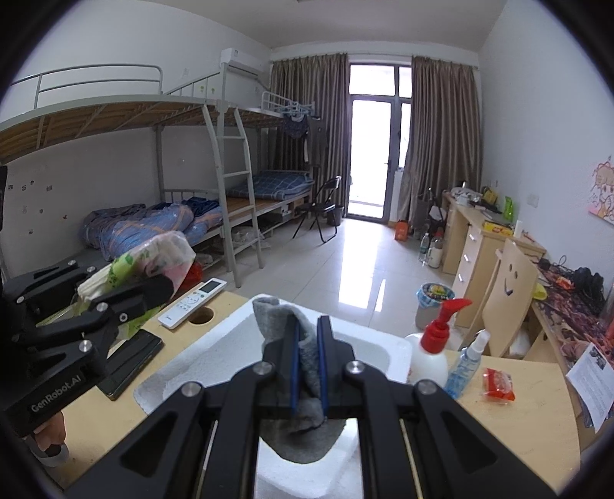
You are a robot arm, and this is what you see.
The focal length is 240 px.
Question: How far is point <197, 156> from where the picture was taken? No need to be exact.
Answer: 246cm

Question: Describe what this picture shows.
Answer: A black gripper holds a grey cloth over a white tray on a wooden table in a dorm-like room with bunk beds, desks and a bright glass door.

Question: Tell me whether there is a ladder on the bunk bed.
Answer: Yes, there is.

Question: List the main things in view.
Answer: A gripper, a grey cloth, a white tray, a remote, a dark phone, a pump bottle, a clear bottle, a red packet, bunk beds, desks, chairs, curtains and a glass door.

